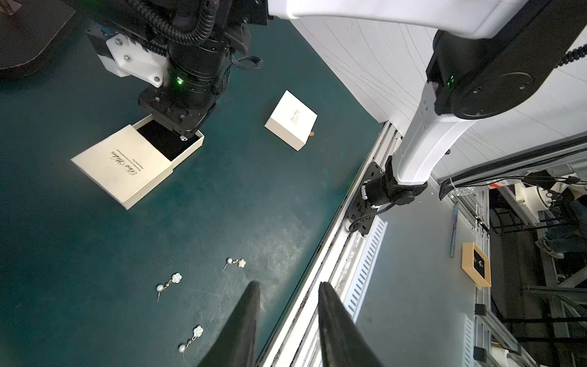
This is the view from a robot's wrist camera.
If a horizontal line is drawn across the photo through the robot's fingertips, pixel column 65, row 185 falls above it.
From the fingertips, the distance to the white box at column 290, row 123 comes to 0.373 m.
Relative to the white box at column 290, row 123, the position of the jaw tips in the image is lower.
